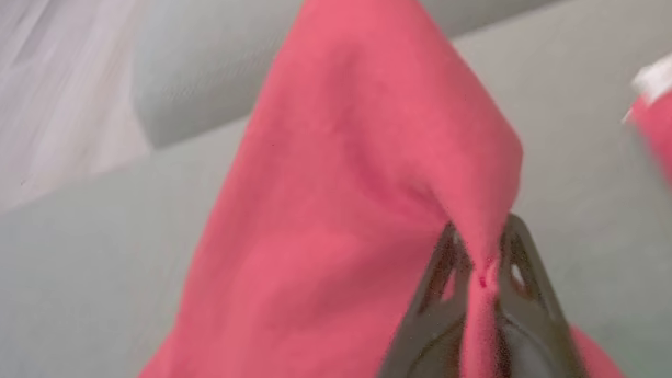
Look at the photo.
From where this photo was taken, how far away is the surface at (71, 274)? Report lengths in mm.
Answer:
Depth: 335 millimeters.
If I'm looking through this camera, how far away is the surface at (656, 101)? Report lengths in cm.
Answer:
About 17.7 centimeters from the camera.
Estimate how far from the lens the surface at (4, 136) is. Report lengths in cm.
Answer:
152.5 centimeters from the camera.
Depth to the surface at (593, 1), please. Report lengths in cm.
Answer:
28.0 centimeters.
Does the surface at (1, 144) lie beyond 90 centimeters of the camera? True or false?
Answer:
True
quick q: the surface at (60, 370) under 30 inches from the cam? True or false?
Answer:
True
